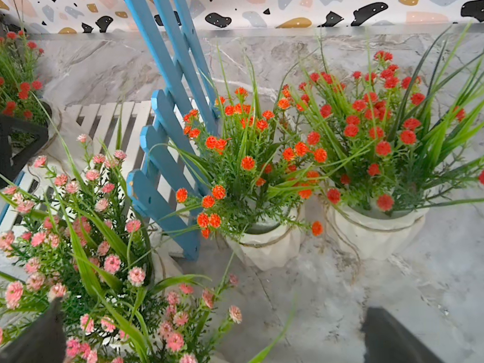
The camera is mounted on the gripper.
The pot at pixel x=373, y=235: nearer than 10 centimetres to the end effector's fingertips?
No.
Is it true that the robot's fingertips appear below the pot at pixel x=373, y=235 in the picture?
Yes.
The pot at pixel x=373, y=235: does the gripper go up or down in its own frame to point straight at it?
Down.
